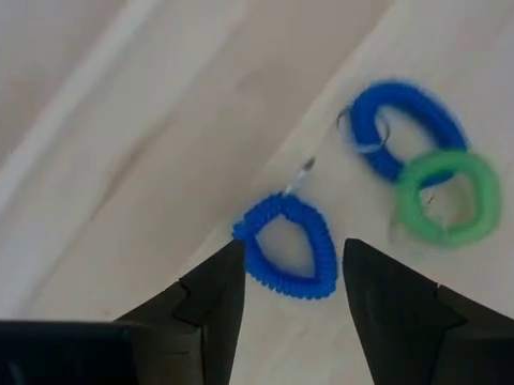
Measured at the fingertips, my distance to the loose blue keychain at x=285, y=245 is 6 cm.
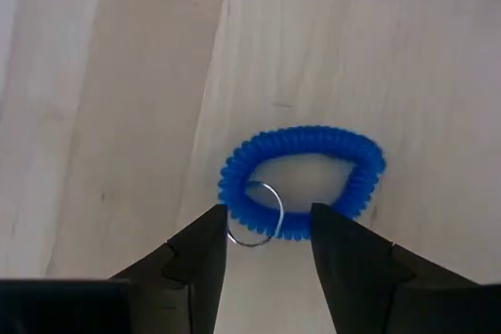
Measured at the fingertips, my distance to the loose blue spring keychain at x=303, y=183 is 2 cm.
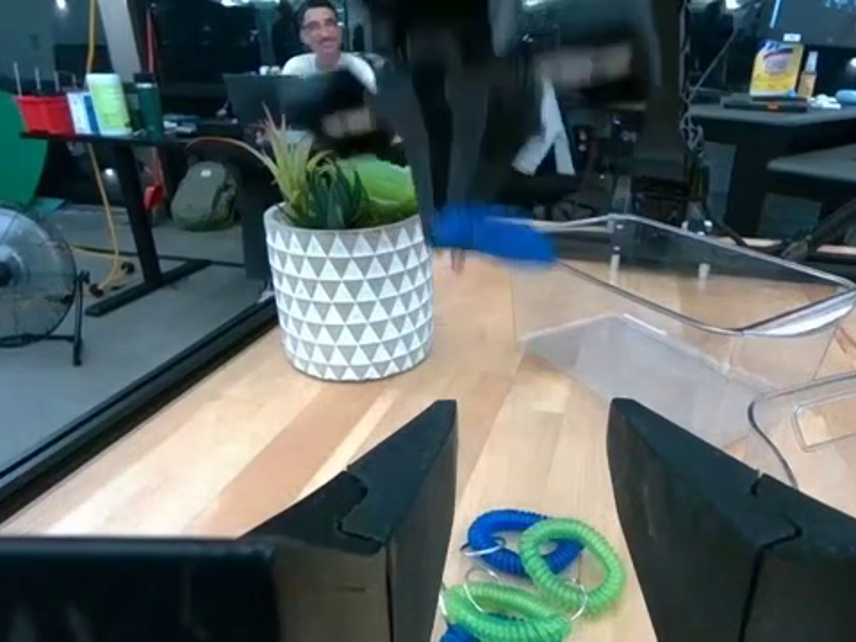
Measured at the fingertips, my distance to the white patterned pot at x=348, y=268 is 34 cm.
